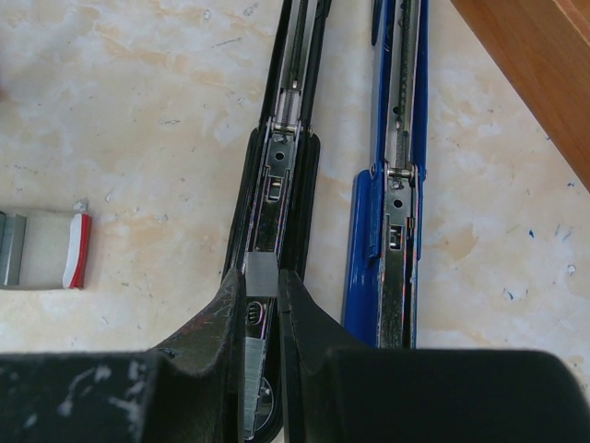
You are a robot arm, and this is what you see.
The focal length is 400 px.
Compute the depth of the point at 437,289 in camera coordinates. In cm, please.
20.1
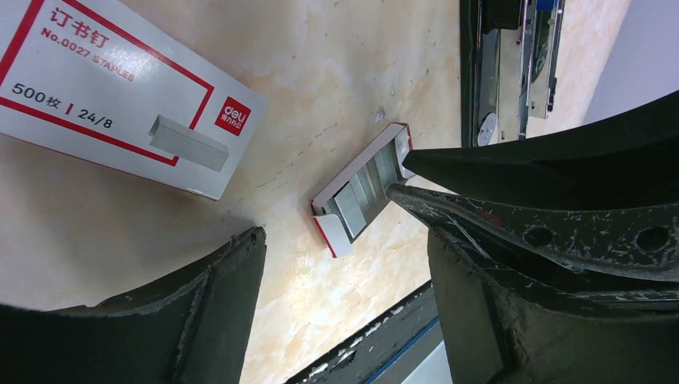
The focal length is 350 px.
Compute the depth of the point at 596,154 in camera coordinates. In cm, please.
12.1
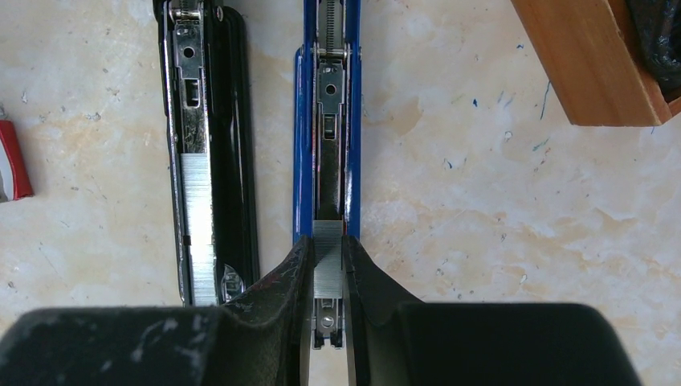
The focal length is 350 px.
Compute the depth of the point at 386,219 in camera coordinates. In cm, please.
18.8
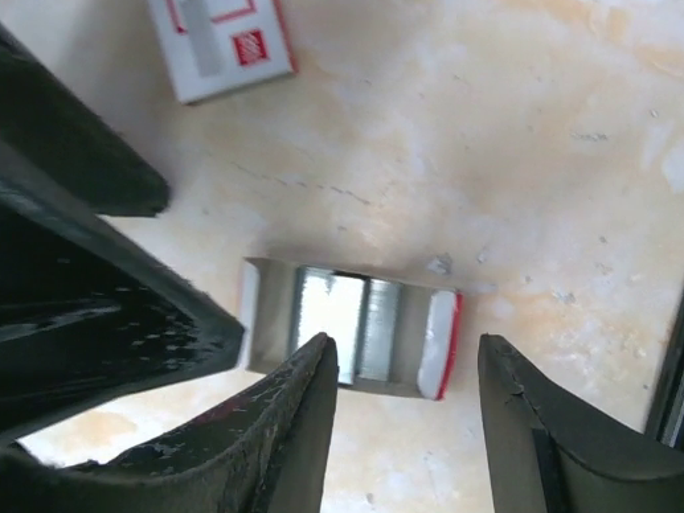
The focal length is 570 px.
Compute the depth of the point at 434,154 in camera coordinates. In cm, please.
18.8
